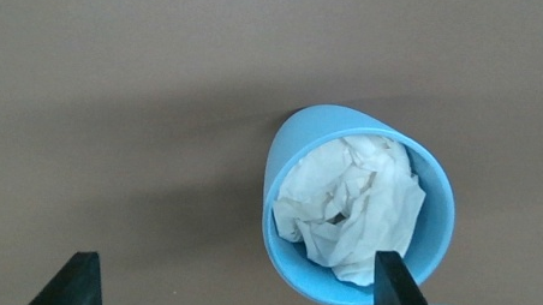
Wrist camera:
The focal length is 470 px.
1. In the approach direction, what's the distance between the fingertips and the paper-stuffed cup? In cm, please.
3.3 cm.
2. do i go right to grab the paper-stuffed cup? (yes/no)
Yes.
